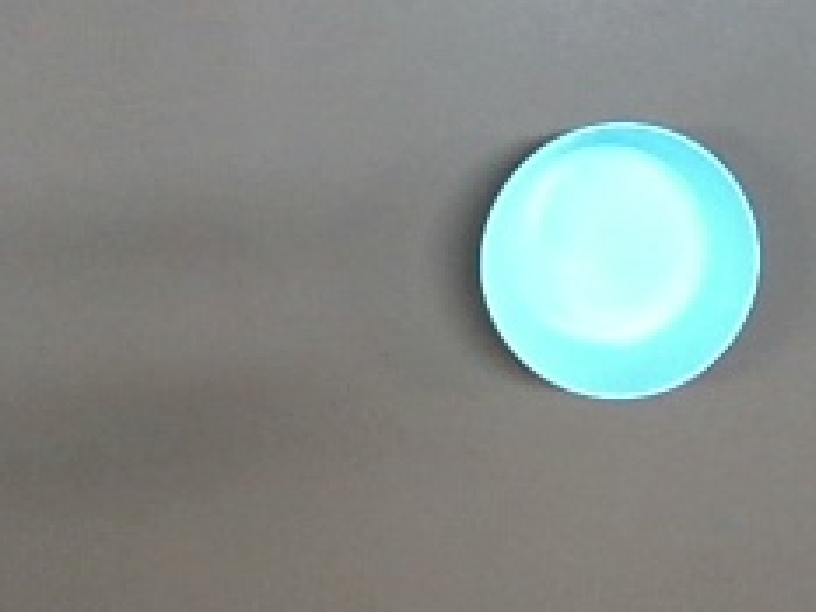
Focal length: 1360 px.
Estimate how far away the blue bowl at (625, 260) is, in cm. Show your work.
Physical size ≈ 12.3 cm
Edges: (478, 262), (761, 262)
Size in pixels = 761 - 478 = 283 px
Depth = focal length · physical size / size in pixels = 1360 · 12.3 / 283 = 59.1 cm
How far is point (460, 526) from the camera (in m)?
0.635
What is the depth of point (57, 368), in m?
0.626
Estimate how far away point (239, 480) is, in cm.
63.2
